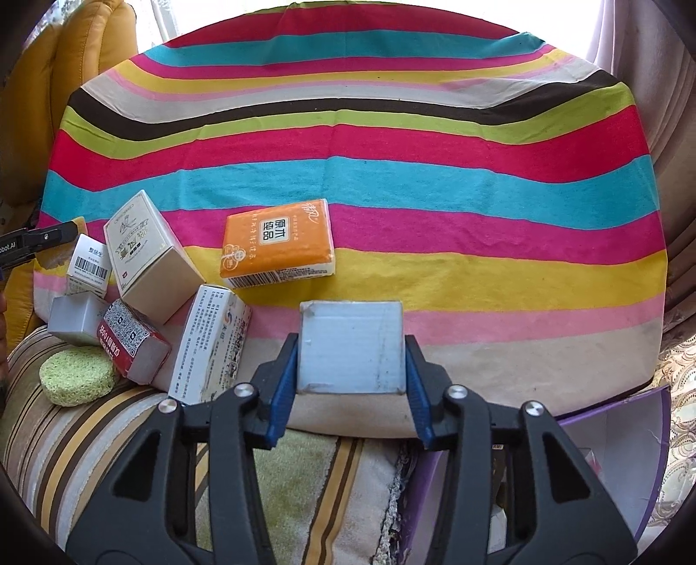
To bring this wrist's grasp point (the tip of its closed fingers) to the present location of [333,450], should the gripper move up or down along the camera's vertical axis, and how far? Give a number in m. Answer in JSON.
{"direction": "down", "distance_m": 0.064}

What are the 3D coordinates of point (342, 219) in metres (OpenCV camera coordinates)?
(-0.008, -0.039, 0.203)

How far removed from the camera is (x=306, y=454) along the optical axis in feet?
0.384

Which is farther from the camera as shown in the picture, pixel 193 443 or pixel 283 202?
pixel 283 202

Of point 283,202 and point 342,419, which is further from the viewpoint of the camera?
point 283,202

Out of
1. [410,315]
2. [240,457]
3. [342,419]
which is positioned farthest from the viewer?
[410,315]

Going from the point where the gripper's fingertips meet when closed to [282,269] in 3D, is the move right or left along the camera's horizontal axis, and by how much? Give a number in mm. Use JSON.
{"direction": "left", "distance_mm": 44}

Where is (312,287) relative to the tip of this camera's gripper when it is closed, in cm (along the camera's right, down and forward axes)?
(-2.8, -2.5, 4.6)

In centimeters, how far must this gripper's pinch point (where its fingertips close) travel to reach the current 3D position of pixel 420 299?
6.2

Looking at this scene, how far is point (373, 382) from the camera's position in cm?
9.9

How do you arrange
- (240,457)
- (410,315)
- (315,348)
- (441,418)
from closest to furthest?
(240,457), (441,418), (315,348), (410,315)

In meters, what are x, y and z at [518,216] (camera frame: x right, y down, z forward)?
(0.150, -0.048, 0.206)

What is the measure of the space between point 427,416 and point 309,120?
0.322 meters

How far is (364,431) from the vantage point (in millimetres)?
133

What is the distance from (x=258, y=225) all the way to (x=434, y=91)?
1.161ft

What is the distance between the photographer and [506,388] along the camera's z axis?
5.45 inches

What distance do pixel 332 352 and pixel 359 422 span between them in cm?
6.3

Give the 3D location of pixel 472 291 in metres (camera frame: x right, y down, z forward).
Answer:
(0.083, 0.015, 0.172)

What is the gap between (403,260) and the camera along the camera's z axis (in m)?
0.185

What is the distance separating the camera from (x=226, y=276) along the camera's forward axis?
0.156m

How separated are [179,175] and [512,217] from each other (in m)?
0.351

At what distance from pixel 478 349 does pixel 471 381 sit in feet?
0.072

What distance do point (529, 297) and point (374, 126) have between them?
0.238 m

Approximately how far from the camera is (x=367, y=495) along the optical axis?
0.106m

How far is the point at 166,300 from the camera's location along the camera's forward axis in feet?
0.503

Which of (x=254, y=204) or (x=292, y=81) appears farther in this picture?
(x=292, y=81)

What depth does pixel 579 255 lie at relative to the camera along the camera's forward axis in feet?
0.607
